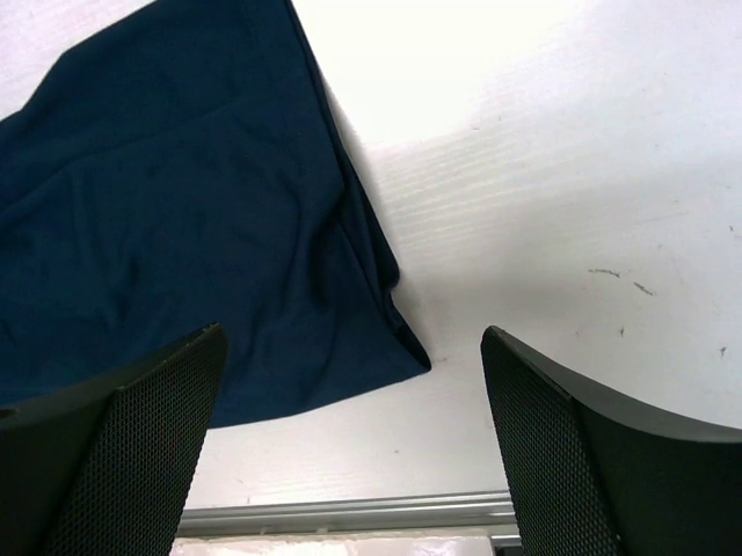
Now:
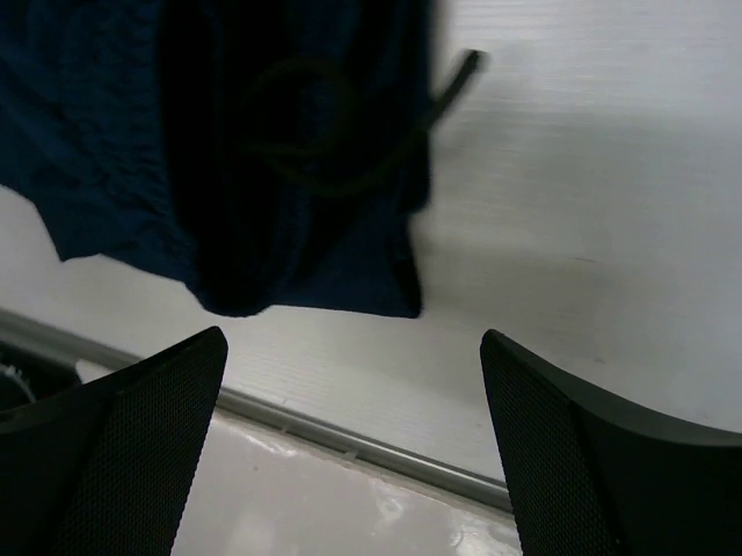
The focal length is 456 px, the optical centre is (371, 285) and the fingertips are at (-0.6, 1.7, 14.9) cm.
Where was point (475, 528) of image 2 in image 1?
[440, 548]
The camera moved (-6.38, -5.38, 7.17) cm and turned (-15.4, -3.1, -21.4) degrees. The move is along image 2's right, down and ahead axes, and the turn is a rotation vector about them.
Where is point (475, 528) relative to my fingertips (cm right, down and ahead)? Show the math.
Match in image 1: (440, 548)
Lens distortion: small
Without the rotation = (440, 548) rotated by (15.4, 3.1, 21.4) degrees = (387, 417)
Disparity in y = 417 - 528 = -111 px
Pixels from centre = 417 - 285 = 132 px
Depth = (focal length * move down - pixels from centre * move ahead) / disparity = (456 * (-5.38) - 132 * 7.17) / (-111) = (-2453.28 - 946.44) / (-111) = -3399.72 / (-111) = 30.6 cm
Right of the camera ~ 7.1 cm
Down from the camera ~ 16.6 cm
Offset = (right, down, depth) - fingertips = (7.1, 16.6, 30.6) - (-0.6, 1.7, 14.9) = (7.7, 14.9, 15.7) cm
Between the fingers? no
